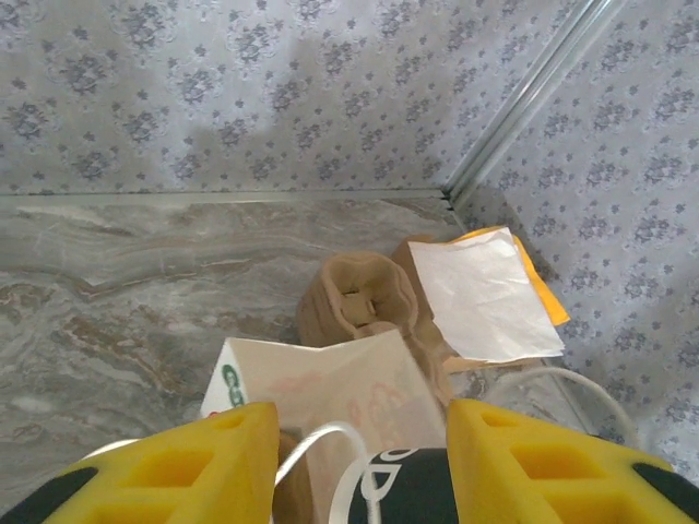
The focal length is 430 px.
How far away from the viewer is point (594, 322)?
0.707 m

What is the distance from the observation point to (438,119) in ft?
2.415

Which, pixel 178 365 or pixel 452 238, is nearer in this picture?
pixel 178 365

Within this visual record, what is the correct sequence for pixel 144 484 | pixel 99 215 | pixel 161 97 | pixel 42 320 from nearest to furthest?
pixel 144 484
pixel 42 320
pixel 161 97
pixel 99 215

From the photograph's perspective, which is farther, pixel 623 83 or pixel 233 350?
pixel 623 83

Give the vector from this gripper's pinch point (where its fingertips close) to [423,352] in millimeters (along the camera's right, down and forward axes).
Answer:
(70, 58, 352)

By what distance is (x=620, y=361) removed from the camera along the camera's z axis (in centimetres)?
67.6

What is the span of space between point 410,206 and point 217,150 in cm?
36.9

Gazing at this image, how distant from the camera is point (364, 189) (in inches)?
32.05

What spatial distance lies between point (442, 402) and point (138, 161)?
49.0cm

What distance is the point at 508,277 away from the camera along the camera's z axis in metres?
0.697

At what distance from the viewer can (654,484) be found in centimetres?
5.7

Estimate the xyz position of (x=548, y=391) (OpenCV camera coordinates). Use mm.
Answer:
(302, 201, 664)

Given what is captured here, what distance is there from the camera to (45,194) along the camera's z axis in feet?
1.804

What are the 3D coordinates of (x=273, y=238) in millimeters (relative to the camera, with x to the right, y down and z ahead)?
(-120, -36, 637)

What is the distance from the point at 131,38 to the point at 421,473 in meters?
0.496

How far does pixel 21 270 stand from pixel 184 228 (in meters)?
0.187

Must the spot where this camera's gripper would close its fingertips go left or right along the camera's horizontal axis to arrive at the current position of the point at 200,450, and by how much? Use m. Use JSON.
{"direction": "left", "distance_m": 0.027}

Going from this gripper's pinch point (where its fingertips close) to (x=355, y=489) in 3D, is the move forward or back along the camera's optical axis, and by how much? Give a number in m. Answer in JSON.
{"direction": "forward", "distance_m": 0.100}

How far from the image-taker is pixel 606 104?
2.148 ft

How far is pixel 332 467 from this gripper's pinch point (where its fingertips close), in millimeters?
319

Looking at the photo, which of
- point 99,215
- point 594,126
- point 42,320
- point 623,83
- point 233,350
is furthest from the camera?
point 594,126

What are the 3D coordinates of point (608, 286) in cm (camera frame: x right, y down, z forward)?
(40.8, 3.8, 68.2)

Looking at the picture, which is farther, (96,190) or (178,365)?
(96,190)

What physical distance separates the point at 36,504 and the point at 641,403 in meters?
0.793

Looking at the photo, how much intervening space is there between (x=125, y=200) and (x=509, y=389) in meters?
0.612

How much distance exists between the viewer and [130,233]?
1.810 ft
